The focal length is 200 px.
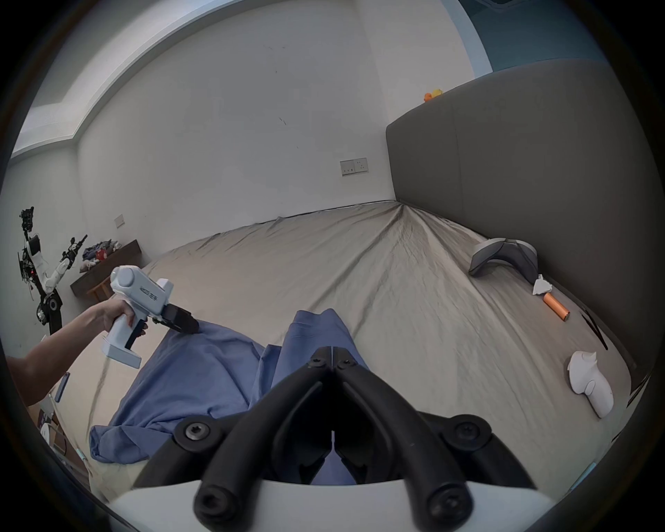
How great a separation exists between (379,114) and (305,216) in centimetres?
84.8

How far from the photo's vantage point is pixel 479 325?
253 mm

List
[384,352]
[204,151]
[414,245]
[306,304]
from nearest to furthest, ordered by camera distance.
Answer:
[384,352] → [306,304] → [414,245] → [204,151]

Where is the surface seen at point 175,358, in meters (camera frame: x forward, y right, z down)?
(0.282, -0.317, 0.185)

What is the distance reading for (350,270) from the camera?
0.499m

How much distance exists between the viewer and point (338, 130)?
1.056m

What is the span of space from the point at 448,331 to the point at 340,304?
0.207m

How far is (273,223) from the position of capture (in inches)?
44.67

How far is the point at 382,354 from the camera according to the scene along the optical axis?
0.860 ft

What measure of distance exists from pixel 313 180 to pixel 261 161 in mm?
368

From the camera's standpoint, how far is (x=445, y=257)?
45.5cm

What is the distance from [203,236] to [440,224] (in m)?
1.533

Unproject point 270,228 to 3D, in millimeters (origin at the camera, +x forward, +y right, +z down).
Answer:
(1083, -357, -218)

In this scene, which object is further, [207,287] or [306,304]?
[207,287]

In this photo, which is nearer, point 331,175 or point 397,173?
point 397,173

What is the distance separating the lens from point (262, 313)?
1.317ft

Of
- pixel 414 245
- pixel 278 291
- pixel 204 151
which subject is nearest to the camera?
pixel 278 291

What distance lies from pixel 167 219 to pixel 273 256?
127.0 cm

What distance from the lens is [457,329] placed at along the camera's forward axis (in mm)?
262

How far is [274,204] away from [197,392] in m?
1.206

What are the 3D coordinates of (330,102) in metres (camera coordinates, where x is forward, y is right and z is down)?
(0.962, -0.015, -1.041)

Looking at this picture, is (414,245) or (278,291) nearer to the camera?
(278,291)

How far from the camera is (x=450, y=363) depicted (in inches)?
8.56
